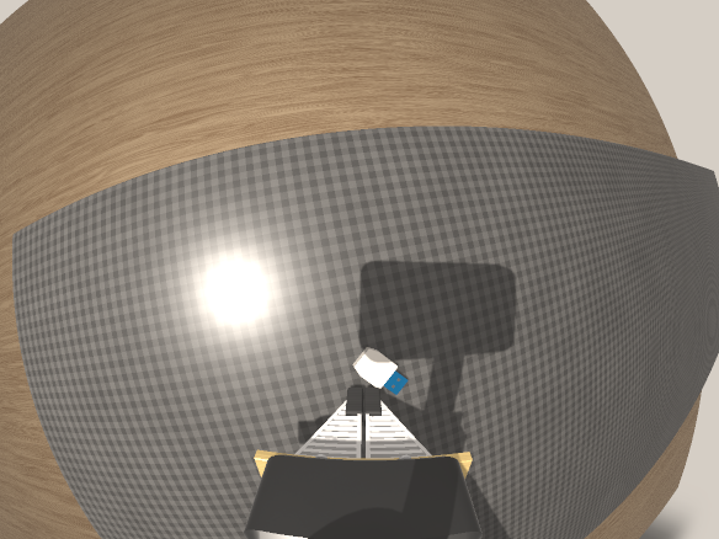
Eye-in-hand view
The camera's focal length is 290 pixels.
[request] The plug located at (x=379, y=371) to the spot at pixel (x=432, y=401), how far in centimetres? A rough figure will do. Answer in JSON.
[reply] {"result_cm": 5}
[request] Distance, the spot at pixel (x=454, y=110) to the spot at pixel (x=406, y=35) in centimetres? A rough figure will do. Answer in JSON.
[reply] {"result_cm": 55}
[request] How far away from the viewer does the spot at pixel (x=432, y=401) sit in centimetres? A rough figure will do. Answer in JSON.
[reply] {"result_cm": 18}
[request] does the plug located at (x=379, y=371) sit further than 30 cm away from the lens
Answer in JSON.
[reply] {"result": false}
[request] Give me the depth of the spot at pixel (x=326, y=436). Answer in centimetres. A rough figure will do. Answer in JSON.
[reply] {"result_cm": 12}
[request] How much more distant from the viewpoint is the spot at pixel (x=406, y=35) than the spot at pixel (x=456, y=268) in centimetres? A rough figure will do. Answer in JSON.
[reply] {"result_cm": 102}
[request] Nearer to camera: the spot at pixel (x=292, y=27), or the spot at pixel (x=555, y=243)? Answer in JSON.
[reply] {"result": "spot at pixel (x=555, y=243)"}
